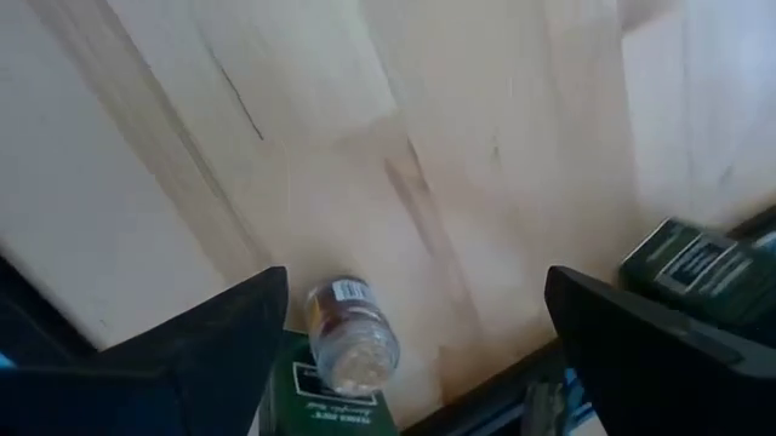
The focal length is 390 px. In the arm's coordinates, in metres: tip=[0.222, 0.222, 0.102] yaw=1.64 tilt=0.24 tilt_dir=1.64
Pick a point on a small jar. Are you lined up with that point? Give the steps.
Small jar: at (352, 333)
Spot straight below the gripper: (357, 182)
Error right in the picture: about -0.012 m
Error up in the picture: about -0.060 m
Picture right, in the arm's axes = (cos(yaw), sin(yaw)) = (cos(1.64), sin(1.64)) = (-0.069, 0.998)
Picture up, in the arm's axes = (-sin(yaw), cos(yaw)) = (-0.998, -0.069)
Move = error right * picture right + error up * picture up = -0.012 * (-0.069, 0.998) + (-0.060) * (-0.998, -0.069) = (0.061, -0.008) m
Target = tip + move = (0.222, 0.222) + (0.061, -0.008) = (0.283, 0.214) m
Length of the move = sqrt(0.061^2 + (-0.008)^2) = 0.062 m
Lined up (within 0.02 m)? 0.062 >= 0.02, so no
